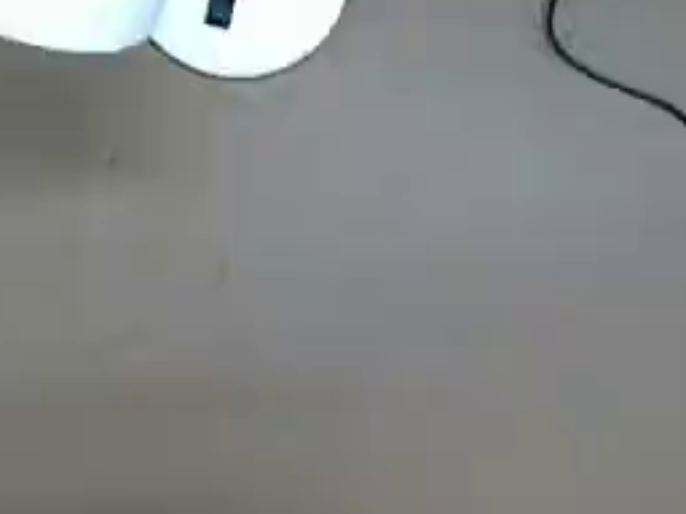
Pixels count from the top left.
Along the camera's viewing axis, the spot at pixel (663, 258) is 66.9 centimetres out.
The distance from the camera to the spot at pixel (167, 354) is 65.0 centimetres.
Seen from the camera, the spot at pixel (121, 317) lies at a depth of 64.9 centimetres.
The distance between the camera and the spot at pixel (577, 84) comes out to 66.6 centimetres.
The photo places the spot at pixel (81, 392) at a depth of 64.7 centimetres.
